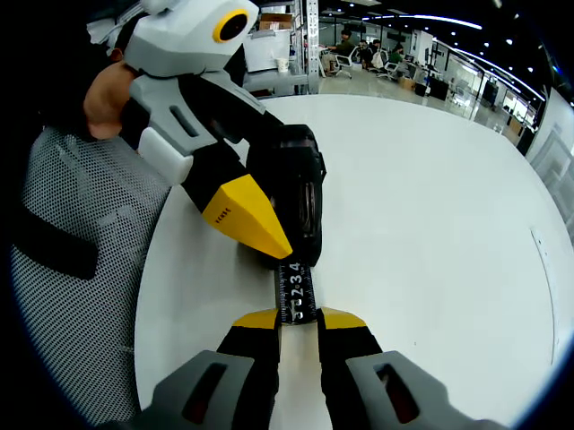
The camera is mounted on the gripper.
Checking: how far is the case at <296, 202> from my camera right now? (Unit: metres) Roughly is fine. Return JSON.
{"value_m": 0.11}
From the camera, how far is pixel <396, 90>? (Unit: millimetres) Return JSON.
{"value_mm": 2657}
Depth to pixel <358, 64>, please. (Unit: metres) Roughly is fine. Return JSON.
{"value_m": 3.30}
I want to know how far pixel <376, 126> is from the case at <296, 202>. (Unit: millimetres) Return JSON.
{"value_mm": 269}
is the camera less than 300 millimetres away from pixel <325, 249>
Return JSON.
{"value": true}
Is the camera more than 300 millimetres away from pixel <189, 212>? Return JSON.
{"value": false}
